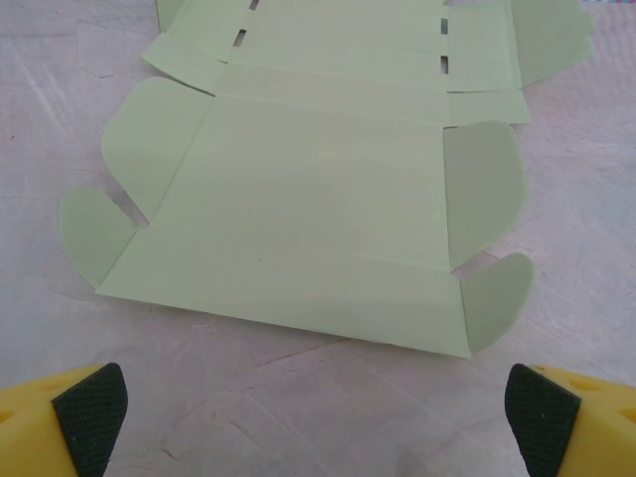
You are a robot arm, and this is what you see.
Q1. Tell me the distance from the viewpoint to the paper box at [318, 199]. In mm, please. Just the number.
A1. 196

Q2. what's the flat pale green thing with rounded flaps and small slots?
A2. An unfolded cardboard box.

Q3. Between the paper box at [318, 199] and the point at [275, 221], what's the distance in mm? Just the number.
A3. 25

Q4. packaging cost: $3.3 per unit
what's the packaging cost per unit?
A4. The packaging cost is $3.3 per unit.

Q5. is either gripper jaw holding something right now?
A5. No, nothing is held between the jaws.

Q6. The point at [449, 109]: how much farther than the point at [320, 248] in mm? Just the number.
A6. 66

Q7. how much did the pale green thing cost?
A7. I can't tell its cost from a photo.

